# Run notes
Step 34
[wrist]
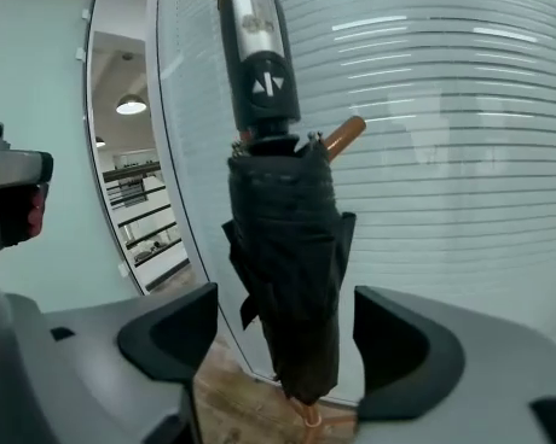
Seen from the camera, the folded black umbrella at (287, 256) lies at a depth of 6.8 cm.
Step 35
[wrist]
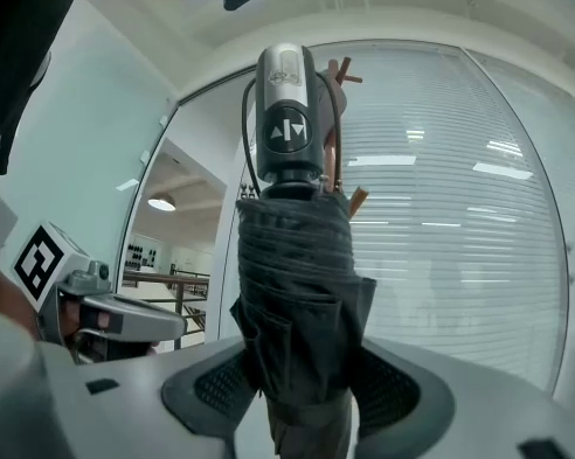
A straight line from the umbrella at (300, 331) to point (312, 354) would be 1.5 cm long.
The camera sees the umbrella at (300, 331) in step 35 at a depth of 6.6 cm.
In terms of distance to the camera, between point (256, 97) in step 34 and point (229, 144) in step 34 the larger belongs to point (229, 144) in step 34.
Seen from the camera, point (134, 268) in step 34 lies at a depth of 104.1 cm.
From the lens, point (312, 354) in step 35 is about 6.7 cm away.
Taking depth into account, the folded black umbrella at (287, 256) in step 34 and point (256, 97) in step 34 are 6.6 cm apart.
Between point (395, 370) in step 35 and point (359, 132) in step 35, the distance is 59.6 cm.
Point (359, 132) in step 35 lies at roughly 49.3 cm from the camera.
